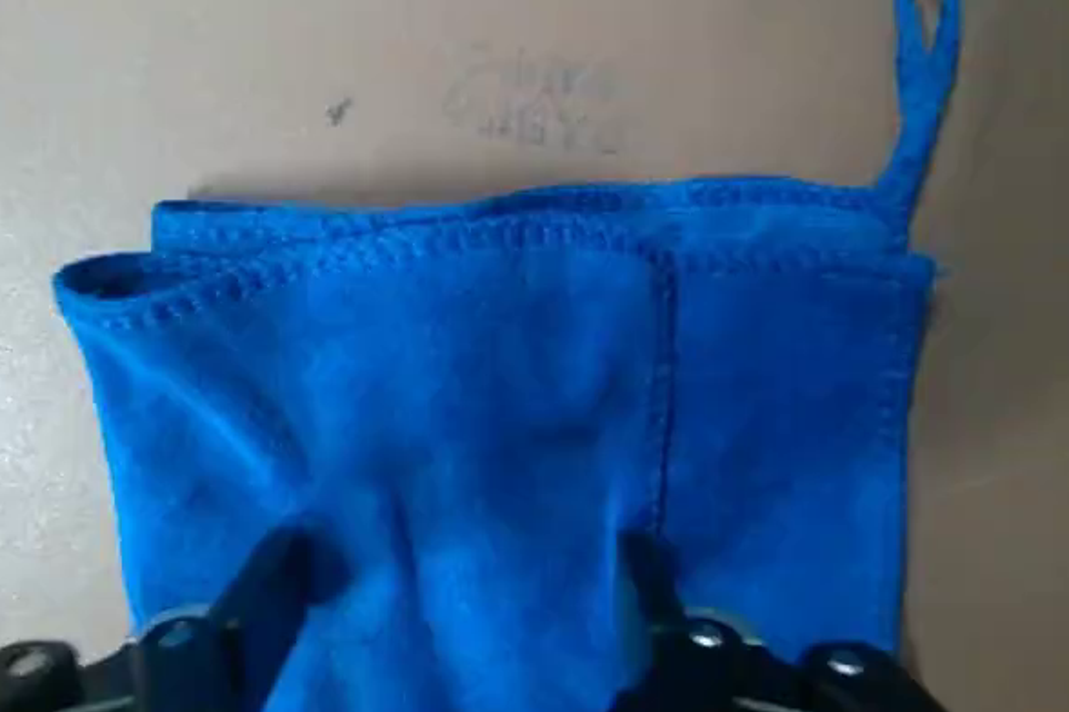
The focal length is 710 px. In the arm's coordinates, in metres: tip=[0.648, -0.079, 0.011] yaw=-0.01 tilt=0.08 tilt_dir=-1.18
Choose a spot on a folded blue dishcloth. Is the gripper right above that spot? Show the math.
Folded blue dishcloth: at (502, 375)
Where the gripper would land: (463, 550)
Error right in the picture: about 0.009 m
Error up in the picture: about 0.043 m
Picture right, in the arm's axes = (cos(yaw), sin(yaw)) = (cos(-0.01), sin(-0.01)) = (1.000, -0.010)
Picture up, in the arm's axes = (-sin(yaw), cos(yaw)) = (0.010, 1.000)
Move = error right * picture right + error up * picture up = 0.009 * (1.000, -0.010) + 0.043 * (0.010, 1.000) = (0.009, 0.043) m
Goal = tip + move = (0.648, -0.079) + (0.009, 0.043) = (0.657, -0.036) m
Distance to move = sqrt(0.009^2 + 0.043^2) = 0.044 m
Lined up (within 0.02 m)? 0.044 >= 0.02, so no
